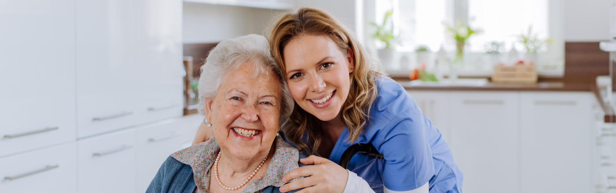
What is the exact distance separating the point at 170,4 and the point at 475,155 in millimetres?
2402

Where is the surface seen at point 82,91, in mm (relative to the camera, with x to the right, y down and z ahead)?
(-994, -20, 2070)

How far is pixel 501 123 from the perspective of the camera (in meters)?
3.40

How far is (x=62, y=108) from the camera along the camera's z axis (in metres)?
1.97

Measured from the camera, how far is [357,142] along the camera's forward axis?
142cm

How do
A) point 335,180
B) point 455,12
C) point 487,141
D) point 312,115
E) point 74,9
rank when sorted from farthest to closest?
point 455,12 > point 487,141 > point 74,9 > point 312,115 > point 335,180

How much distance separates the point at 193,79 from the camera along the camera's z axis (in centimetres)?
342

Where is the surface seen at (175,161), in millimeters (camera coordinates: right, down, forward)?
(-386, 191, 1373)

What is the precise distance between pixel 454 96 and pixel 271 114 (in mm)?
2493

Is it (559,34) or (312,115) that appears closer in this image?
(312,115)

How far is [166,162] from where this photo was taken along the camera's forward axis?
138 cm

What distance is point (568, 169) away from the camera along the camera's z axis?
131 inches

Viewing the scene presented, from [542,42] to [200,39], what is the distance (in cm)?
282

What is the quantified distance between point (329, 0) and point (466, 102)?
1529 millimetres

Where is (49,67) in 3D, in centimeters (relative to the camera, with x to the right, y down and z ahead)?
(-104, -12, 189)

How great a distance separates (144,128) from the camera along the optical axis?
98.1 inches

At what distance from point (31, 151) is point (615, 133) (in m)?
2.42

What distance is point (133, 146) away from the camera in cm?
240

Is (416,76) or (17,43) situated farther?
(416,76)

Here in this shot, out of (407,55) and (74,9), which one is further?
(407,55)

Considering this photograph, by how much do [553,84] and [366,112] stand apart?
2664mm

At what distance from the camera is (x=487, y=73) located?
406 cm

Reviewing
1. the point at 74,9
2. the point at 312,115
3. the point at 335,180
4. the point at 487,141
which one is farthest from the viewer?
the point at 487,141
